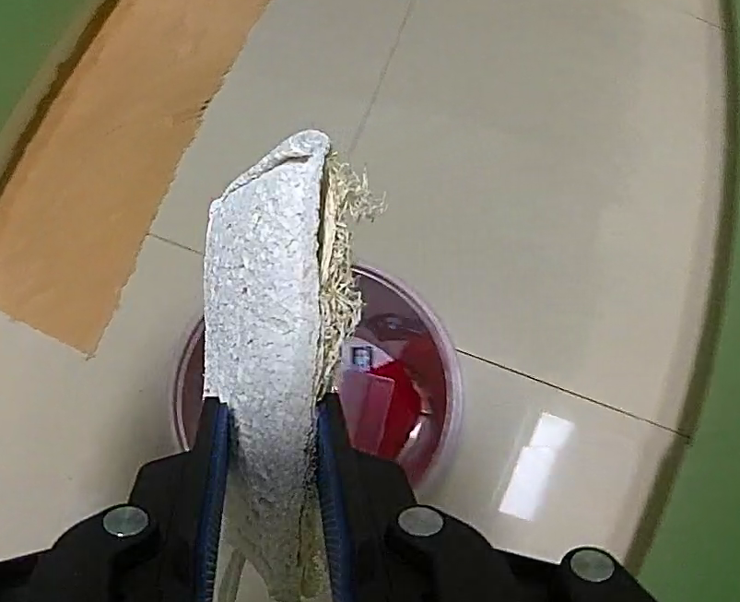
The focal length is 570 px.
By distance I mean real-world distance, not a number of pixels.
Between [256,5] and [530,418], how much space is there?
2.155ft

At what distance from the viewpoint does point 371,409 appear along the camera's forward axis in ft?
1.702

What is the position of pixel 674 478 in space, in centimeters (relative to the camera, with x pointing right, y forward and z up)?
(34.0, 53.6, -19.2)

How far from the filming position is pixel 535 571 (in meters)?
0.075

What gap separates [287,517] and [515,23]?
74.1cm

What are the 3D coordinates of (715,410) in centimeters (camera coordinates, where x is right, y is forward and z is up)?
(33.6, 46.4, -10.5)

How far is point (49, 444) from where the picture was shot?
1.950ft

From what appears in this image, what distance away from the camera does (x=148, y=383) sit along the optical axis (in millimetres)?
605

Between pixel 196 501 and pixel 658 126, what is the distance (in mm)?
728

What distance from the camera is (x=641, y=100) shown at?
647 mm

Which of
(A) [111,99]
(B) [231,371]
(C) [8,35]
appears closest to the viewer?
(B) [231,371]

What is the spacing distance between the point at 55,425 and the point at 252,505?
1.976ft

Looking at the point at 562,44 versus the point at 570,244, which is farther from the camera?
the point at 562,44

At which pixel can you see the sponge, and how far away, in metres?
[266,343], 0.119 metres

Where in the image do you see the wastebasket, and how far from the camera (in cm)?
(441, 366), 38.5 cm

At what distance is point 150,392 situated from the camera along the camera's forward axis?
602 millimetres

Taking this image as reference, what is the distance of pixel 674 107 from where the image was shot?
64.1cm

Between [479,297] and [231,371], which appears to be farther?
[479,297]

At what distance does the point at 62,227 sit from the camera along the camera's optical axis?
665mm
